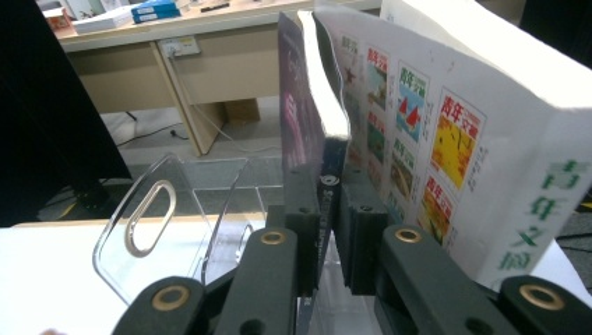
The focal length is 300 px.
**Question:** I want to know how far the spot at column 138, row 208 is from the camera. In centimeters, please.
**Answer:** approximately 26.4 cm

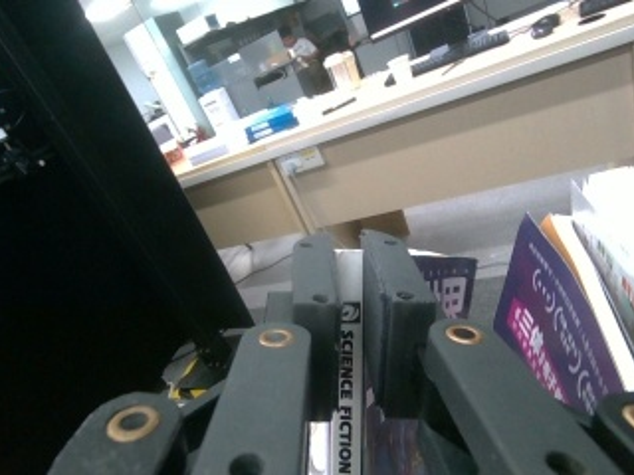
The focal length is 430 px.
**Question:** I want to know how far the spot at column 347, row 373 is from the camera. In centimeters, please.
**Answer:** approximately 9.7 cm

